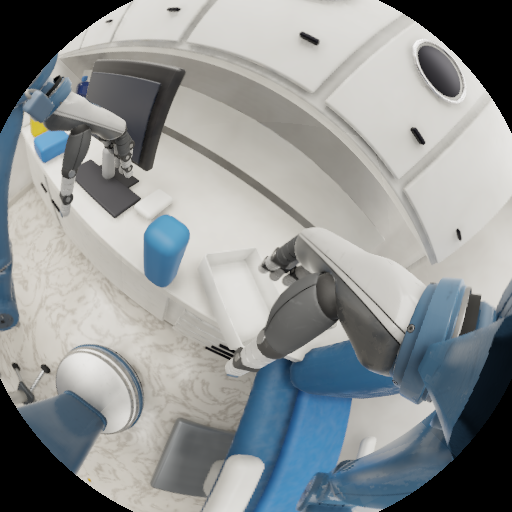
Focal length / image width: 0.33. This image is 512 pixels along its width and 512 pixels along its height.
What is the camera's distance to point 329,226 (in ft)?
3.265

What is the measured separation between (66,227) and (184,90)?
4.062ft

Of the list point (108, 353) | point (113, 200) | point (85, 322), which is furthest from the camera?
point (85, 322)

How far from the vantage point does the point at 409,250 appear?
42.65 inches

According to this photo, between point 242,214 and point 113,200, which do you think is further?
point 242,214

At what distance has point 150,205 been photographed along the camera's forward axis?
50.4cm

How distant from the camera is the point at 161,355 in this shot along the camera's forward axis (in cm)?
96.3

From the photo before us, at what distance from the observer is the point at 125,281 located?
2.429ft

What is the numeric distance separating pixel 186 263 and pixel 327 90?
68.7 cm

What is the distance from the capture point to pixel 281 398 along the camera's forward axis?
1.790ft

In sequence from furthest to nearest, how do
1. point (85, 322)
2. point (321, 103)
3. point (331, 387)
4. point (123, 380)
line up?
point (85, 322), point (123, 380), point (331, 387), point (321, 103)

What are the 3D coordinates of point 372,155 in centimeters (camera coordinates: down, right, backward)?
(-30.9, 35.8, -37.6)

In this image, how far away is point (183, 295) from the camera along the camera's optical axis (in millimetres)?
459

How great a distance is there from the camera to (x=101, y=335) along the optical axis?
30.12 inches

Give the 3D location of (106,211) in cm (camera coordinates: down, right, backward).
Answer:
(-15.3, -51.5, -41.6)

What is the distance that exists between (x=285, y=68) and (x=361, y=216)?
2.866ft

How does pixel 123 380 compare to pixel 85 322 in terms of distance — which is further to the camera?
pixel 85 322

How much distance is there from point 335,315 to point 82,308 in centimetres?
152.7

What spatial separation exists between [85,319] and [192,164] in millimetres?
1313

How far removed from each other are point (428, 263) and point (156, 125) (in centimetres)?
195.9

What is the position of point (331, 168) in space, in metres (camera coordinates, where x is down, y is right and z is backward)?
(-0.569, 0.491, -0.938)

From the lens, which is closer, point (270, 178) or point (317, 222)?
point (270, 178)

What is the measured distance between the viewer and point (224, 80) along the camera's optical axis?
676 mm
